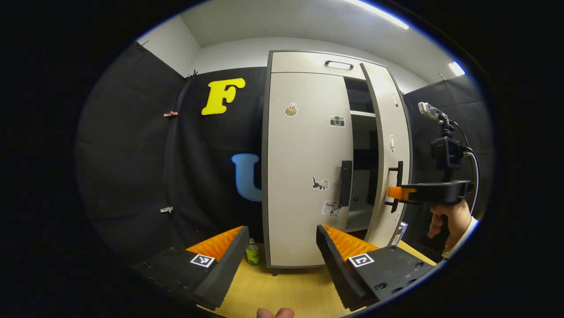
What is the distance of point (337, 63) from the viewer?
38.0cm

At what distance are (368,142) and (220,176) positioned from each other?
34.89 inches

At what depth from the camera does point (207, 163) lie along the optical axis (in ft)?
2.571

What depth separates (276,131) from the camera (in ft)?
1.291

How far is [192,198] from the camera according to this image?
2.577ft

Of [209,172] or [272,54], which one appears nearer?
[272,54]

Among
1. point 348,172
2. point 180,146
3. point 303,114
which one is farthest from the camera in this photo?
point 180,146

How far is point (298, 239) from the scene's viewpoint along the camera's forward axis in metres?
0.403

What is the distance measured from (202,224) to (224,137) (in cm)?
70.8

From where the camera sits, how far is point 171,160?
73.1 centimetres

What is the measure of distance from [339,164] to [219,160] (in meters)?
0.670

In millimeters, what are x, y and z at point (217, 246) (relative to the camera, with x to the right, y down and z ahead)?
(-54, 81, 90)

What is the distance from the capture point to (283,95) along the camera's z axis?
391 millimetres

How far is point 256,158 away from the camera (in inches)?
31.16

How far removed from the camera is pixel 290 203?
399 millimetres

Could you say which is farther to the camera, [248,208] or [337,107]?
[248,208]

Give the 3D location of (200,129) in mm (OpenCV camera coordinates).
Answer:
(-512, -232, 773)

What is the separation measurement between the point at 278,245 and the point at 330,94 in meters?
0.596

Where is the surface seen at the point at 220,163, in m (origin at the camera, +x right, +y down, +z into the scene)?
(-0.358, 0.015, 0.787)

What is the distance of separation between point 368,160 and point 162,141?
125.0cm

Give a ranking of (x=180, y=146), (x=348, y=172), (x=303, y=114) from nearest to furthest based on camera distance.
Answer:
(x=348, y=172) → (x=303, y=114) → (x=180, y=146)

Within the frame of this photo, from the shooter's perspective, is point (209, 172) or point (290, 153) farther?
point (209, 172)

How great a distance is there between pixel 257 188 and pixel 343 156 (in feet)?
1.839
